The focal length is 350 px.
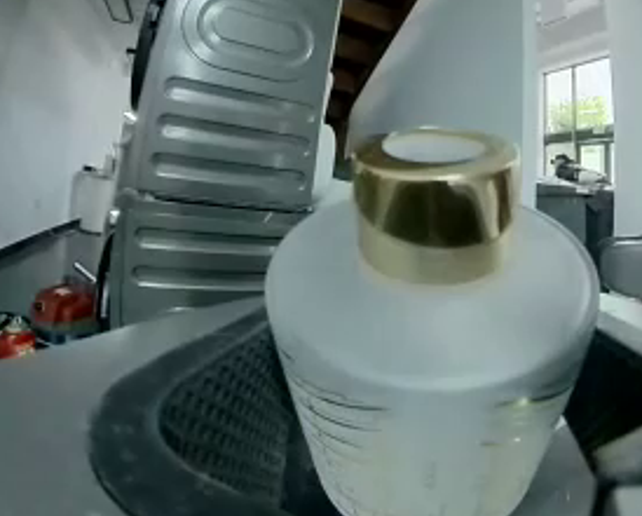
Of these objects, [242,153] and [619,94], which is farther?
[619,94]

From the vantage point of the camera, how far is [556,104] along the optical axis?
5.141 metres

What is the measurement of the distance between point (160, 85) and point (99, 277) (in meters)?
0.518

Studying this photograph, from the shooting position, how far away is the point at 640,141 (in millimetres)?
1273

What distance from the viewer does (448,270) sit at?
0.220ft

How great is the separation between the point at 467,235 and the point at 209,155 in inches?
34.89

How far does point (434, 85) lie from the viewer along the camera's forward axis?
1618 millimetres

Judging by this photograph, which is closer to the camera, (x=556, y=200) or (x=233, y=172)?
(x=233, y=172)

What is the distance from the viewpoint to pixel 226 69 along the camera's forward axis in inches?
32.16

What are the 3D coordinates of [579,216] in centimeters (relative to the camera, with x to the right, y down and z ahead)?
(130.6, -13.0, 151.7)

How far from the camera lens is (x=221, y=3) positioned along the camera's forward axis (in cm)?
76.4

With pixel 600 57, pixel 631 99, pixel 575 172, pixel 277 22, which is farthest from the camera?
pixel 600 57

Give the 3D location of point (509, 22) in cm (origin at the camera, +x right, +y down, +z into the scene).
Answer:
(77.8, -96.7, 111.1)

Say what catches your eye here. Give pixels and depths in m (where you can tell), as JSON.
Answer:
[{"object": "bottle", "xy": [427, 355]}, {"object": "gold cap", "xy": [432, 191], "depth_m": 0.060}]

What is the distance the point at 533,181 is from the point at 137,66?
4.565 ft

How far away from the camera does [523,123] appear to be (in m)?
1.142

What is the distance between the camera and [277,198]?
37.21 inches

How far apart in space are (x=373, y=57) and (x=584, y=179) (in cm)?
163.7
